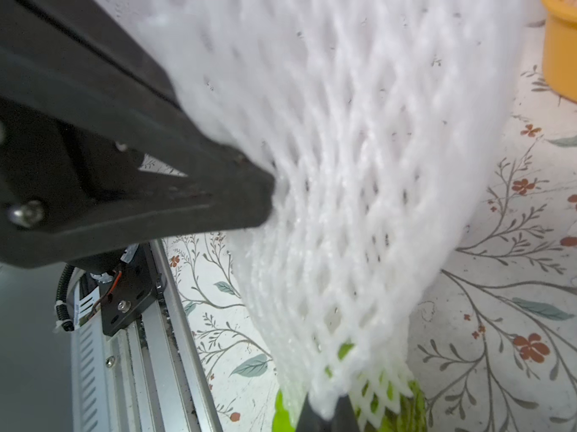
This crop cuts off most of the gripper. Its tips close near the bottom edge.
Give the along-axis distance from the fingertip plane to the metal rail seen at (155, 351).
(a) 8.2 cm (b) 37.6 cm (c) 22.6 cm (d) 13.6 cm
d
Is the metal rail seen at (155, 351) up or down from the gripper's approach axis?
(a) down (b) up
a
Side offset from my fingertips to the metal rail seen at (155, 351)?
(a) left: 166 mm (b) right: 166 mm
a
